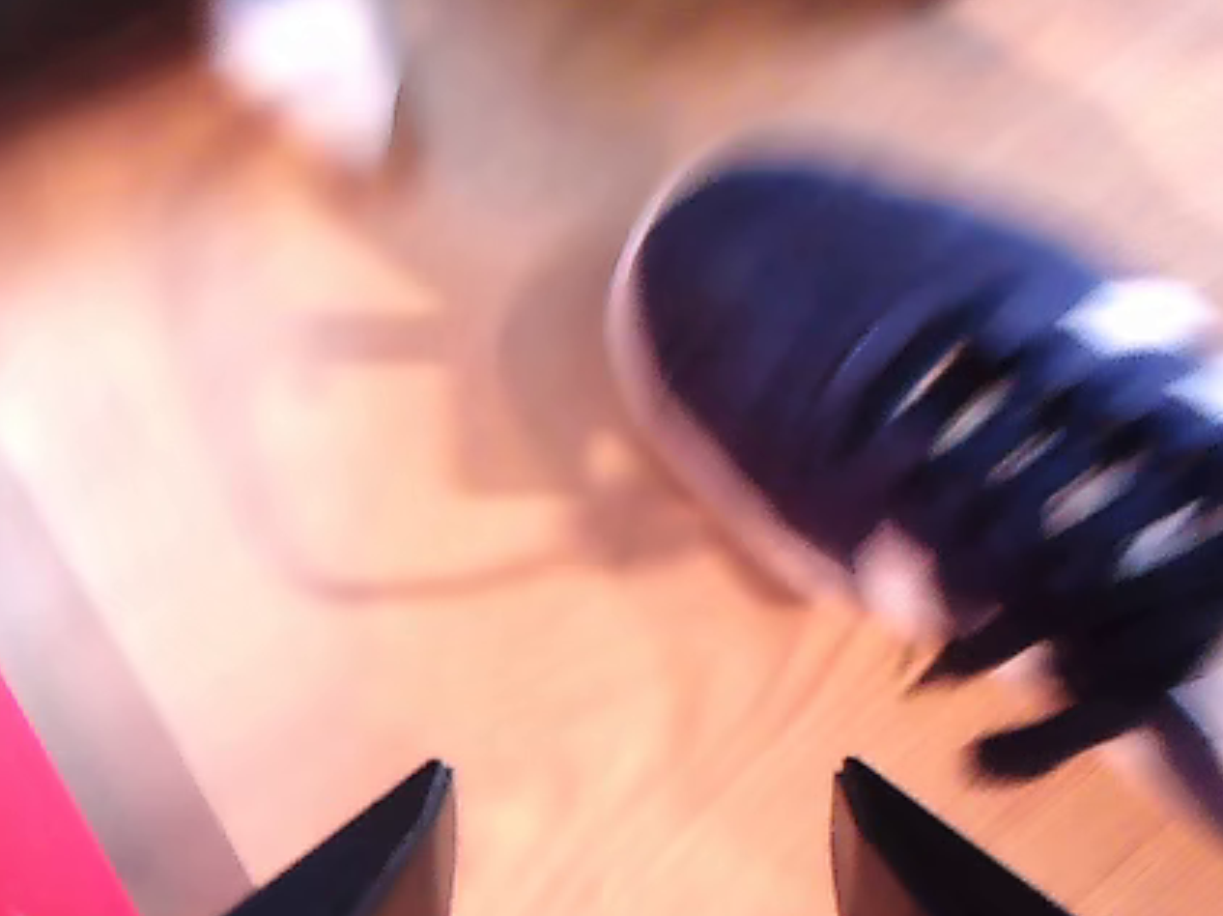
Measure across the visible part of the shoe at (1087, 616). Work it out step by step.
Real size ≈ 9.8 cm
Opposite edges: (1011, 774), (1218, 346)
Apparent size = √((1218 − 1011)² + (774 − 346)²) = 475 px
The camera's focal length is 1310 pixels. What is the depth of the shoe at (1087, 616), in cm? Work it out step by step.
Depth = focal length × real size ÷ apparent size = 1310 × 9.8 ÷ 475 = 27.0 cm
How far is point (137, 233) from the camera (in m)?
0.33
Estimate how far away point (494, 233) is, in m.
0.33
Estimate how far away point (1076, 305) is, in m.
0.27
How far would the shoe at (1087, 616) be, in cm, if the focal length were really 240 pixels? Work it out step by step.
Depth = focal length × real size ÷ apparent size = 240 × 9.8 ÷ 475 = 5.0 cm
